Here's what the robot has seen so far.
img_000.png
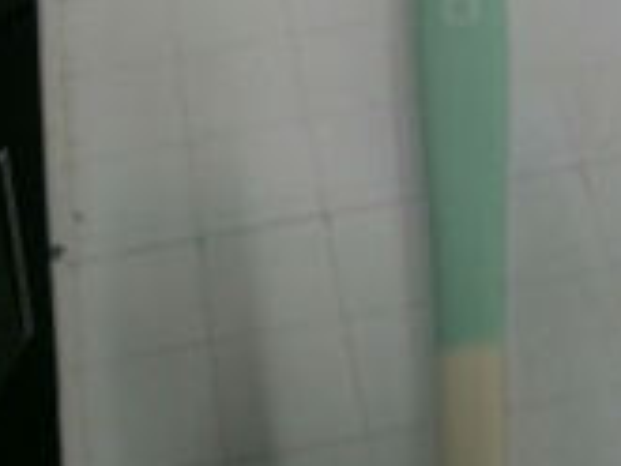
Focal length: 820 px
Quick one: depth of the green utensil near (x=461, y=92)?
about 152 mm
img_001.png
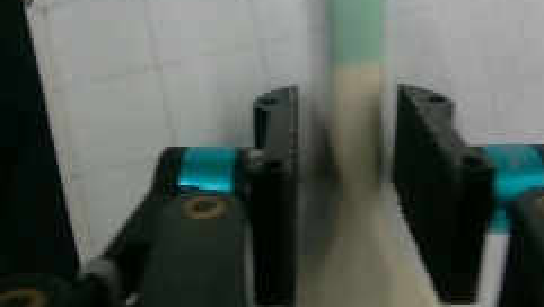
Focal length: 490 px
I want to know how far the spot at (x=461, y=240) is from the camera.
about 71 mm
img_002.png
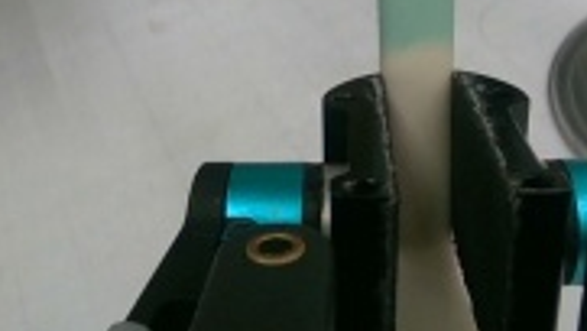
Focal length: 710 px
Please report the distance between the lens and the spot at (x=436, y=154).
about 100 mm
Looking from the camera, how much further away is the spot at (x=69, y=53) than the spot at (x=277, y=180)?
about 297 mm
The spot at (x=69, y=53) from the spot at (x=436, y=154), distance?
about 317 mm
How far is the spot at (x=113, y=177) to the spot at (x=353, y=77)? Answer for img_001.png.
about 58 mm
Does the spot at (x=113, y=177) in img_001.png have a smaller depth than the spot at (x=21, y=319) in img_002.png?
yes
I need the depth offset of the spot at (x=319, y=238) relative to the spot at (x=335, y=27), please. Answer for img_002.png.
about -285 mm
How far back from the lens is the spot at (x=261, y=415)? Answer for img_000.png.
about 141 mm
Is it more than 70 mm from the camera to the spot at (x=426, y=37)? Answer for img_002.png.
yes
